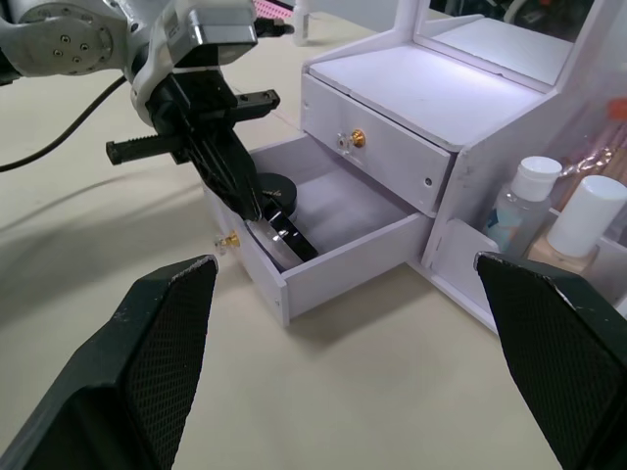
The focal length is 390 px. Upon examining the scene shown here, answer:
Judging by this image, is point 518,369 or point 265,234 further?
point 265,234

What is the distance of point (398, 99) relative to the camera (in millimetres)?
282

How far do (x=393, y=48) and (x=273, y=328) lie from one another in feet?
0.907

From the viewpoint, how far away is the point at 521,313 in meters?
0.082

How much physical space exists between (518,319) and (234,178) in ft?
0.623

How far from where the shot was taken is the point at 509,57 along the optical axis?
34.0 cm

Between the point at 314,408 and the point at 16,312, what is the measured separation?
0.732 ft

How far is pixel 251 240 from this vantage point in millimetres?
264

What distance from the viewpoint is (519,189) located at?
0.244m

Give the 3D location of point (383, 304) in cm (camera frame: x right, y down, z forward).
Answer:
(5.4, 5.7, 29.8)

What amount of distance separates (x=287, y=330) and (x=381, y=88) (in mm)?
194

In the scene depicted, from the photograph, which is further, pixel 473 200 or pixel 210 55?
pixel 473 200

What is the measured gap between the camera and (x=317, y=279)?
0.256 meters

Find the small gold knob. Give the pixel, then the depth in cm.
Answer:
(229, 240), 29.2 cm

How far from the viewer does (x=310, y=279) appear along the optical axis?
0.250 metres

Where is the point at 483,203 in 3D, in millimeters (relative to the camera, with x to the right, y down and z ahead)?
(125, -20, 285)

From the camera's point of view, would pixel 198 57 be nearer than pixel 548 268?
No

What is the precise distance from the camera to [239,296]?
0.295m
